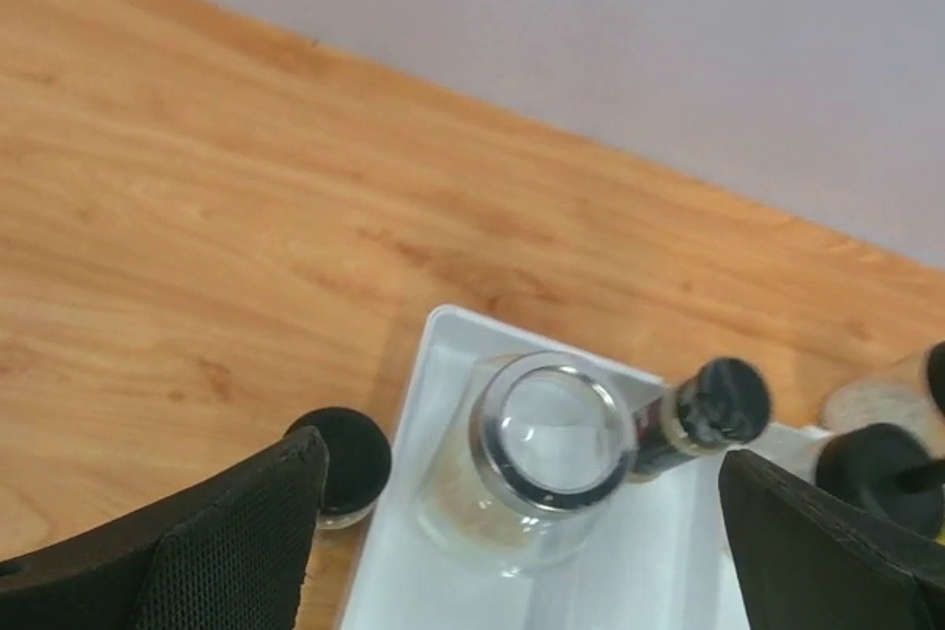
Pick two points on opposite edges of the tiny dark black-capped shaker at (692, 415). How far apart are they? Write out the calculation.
True span ≈ 3.6 cm
Edge pixels: (680, 383), (707, 454)
Span in pixels = √((707 - 680)² + (454 - 383)²) = 76 px
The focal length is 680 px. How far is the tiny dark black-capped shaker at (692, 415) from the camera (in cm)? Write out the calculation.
Depth = focal length · true span / span in pixels = 680 · 3.6 / 76 = 32.2 cm
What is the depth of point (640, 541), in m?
0.386
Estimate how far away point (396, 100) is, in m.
0.444
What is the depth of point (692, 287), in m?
0.472
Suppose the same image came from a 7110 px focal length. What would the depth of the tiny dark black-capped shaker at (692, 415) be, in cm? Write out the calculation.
Depth = focal length · true span / span in pixels = 7110 · 3.6 / 76 = 336.8 cm
